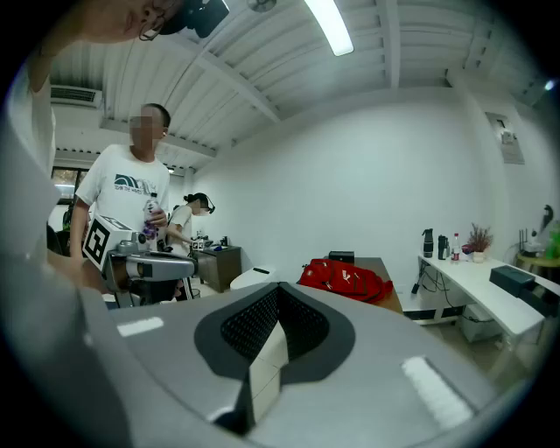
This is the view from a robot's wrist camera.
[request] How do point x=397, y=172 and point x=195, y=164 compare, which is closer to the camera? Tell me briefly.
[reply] Point x=397, y=172 is closer to the camera.
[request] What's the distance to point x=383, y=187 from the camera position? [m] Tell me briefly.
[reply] About 1.12 m from the camera.
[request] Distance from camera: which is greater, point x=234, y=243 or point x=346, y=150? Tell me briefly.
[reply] point x=234, y=243
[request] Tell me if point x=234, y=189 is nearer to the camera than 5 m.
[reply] Yes
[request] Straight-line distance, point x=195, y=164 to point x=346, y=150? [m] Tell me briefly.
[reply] roughly 3.58 m
